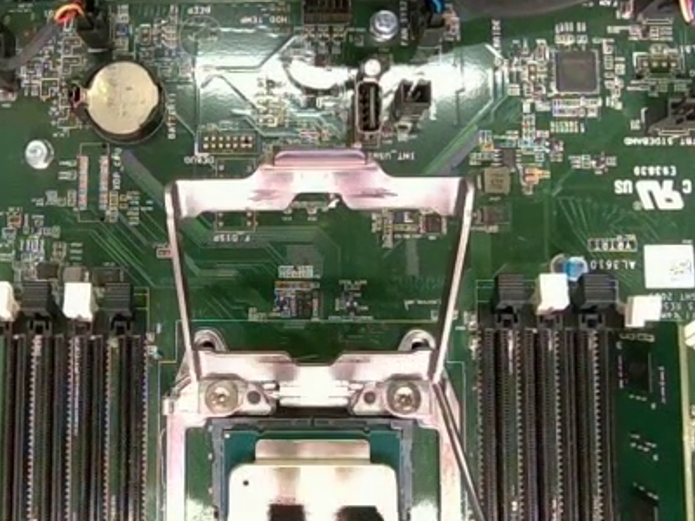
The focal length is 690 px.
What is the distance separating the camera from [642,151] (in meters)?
0.192

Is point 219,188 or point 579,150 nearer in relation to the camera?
point 219,188

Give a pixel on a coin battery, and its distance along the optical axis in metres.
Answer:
(120, 94), 0.177 metres

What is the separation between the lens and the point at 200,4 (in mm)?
186

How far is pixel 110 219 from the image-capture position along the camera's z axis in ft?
0.591

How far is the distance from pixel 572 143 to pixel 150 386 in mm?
130

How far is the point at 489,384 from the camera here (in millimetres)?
183

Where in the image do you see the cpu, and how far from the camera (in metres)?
[317,478], 0.171 metres

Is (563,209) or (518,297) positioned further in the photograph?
(563,209)

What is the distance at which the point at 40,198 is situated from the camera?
0.179 m

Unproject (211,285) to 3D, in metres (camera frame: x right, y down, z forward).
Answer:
(-0.036, 0.007, 0.181)

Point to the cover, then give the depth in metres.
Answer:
(317, 188), 0.136 metres

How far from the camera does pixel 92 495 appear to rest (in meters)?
0.173

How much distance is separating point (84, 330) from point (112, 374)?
17 millimetres

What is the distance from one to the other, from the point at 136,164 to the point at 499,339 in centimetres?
10.7

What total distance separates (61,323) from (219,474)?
0.056m

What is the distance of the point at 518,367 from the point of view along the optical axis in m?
0.183

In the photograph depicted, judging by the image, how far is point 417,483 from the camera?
0.584ft

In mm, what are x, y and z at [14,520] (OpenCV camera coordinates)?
(-86, 68, 170)

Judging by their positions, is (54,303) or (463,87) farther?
(463,87)
